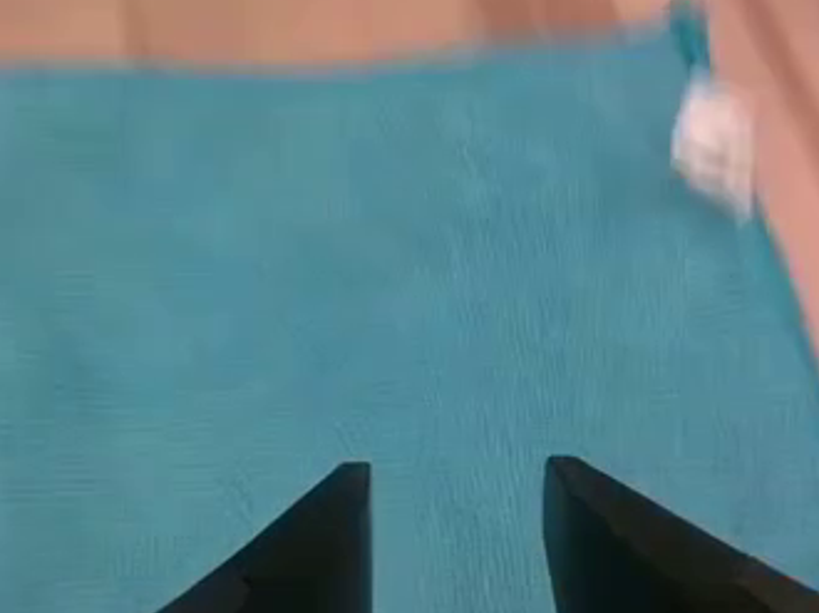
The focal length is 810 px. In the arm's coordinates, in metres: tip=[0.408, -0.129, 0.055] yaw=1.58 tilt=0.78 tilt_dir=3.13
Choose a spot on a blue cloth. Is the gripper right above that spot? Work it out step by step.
Blue cloth: pixel (286, 274)
Spot straight below the gripper: (420, 584)
Gap right in the picture ≈ -0.032 m
Gap up in the picture ≈ 0.076 m
Picture right, in the arm's axes = (cos(yaw), sin(yaw)) = (cos(1.58), sin(1.58)) = (-0.009, 1.000)
Picture up, in the arm's axes = (-sin(yaw), cos(yaw)) = (-1.000, -0.009)
Move = gap right × picture right + gap up × picture up = -0.032 × (-0.009, 1.000) + 0.076 × (-1.000, -0.009) = (-0.076, -0.033) m
Goal = tip + move = (0.408, -0.129) + (-0.076, -0.033) = (0.332, -0.162) m
Length of the move = √((-0.076)² + (-0.033)²) = 0.083 m
Lined up (within 0.02 m)? 0.083 ≥ 0.02, so no
